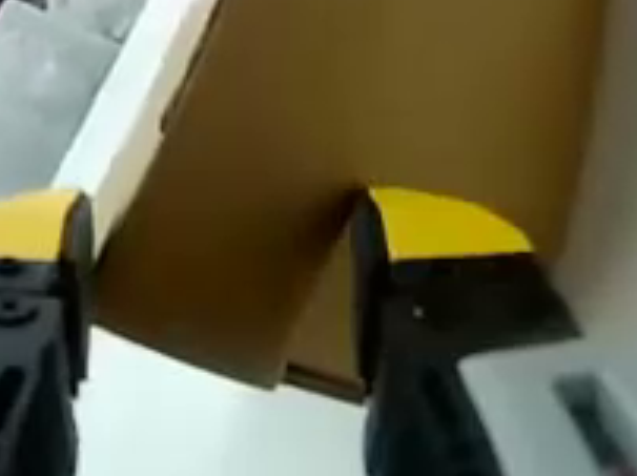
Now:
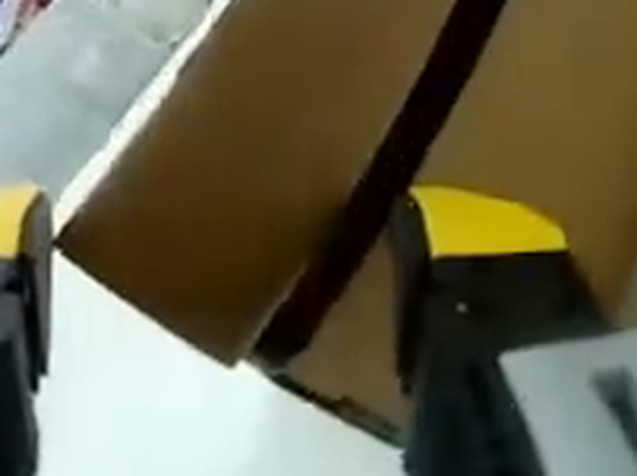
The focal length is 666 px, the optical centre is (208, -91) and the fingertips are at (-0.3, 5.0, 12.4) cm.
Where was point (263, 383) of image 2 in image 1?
[235, 386]
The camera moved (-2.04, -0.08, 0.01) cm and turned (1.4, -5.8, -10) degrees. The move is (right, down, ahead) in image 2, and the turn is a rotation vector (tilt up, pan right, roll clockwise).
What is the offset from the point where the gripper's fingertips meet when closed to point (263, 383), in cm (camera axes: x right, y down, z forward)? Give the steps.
In image 1: (235, 386)
Lens distortion: too large to triangulate
Depth by eye ≈ 24.7 cm
Right of the camera ≈ 2.5 cm
Down from the camera ≈ 21.6 cm
Offset = (right, down, depth) - fingertips = (2.5, 21.6, 24.7) - (-0.3, 5.0, 12.4) = (2.8, 16.6, 12.3) cm
Would closing now pinch that exact spot? no
